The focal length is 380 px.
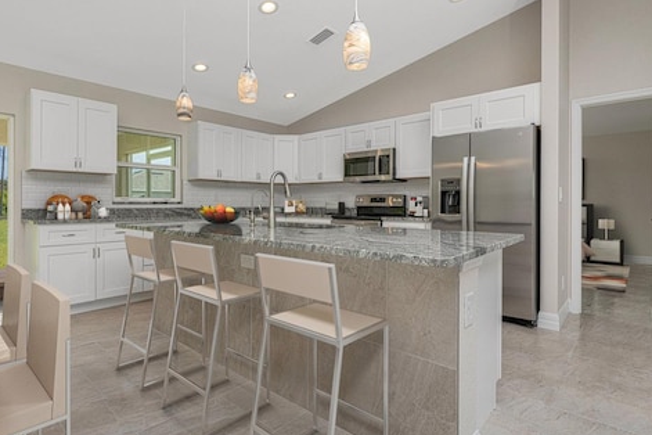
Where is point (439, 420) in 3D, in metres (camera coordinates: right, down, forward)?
(0.44, 0.81, 1.59)

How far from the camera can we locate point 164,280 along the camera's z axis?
7.94 feet

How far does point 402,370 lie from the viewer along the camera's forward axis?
1.69m

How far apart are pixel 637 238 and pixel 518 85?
5244 mm

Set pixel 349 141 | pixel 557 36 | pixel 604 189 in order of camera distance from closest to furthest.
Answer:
pixel 557 36, pixel 349 141, pixel 604 189

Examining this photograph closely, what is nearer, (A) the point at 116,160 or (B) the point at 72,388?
(B) the point at 72,388

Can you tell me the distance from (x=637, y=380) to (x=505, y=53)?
3427mm

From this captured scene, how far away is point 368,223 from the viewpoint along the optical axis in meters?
5.18

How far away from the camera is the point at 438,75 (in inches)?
196

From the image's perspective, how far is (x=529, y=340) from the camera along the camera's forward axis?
10.8 feet

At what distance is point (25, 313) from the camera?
1.58m

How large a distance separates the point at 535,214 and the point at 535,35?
205 cm

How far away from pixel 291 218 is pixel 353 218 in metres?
0.96

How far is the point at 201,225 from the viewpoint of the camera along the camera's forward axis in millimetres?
2841

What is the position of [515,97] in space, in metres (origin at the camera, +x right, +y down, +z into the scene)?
(1.81, -1.16, 3.79)

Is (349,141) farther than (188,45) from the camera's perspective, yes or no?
Yes

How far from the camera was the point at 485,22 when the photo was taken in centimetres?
452

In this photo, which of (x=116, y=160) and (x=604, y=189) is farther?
(x=604, y=189)

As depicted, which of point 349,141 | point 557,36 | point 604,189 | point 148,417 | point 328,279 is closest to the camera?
point 328,279

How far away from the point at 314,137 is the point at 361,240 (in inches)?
175

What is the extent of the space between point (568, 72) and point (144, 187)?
5.06 metres

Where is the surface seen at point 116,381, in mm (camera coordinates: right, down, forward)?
(-1337, 1041, 2393)

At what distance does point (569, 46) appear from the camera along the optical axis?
3963mm
